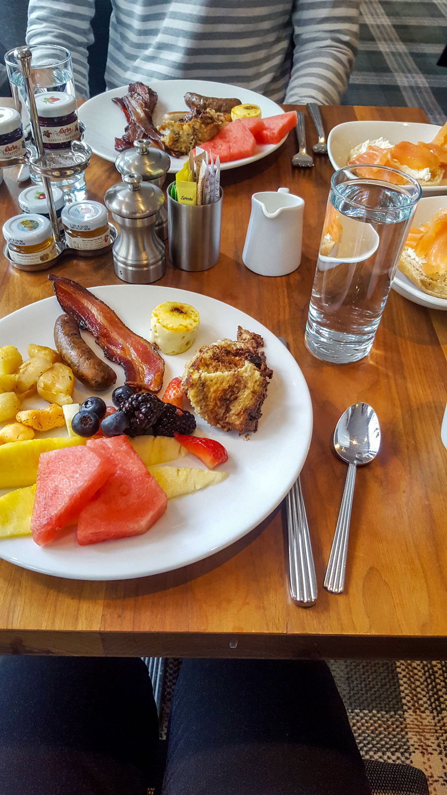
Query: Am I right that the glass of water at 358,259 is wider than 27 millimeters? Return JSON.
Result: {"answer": true}
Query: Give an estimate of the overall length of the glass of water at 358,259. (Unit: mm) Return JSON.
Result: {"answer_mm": 164}
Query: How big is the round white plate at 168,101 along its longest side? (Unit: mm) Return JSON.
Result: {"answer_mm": 262}
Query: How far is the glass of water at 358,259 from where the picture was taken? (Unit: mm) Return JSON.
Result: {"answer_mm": 517}
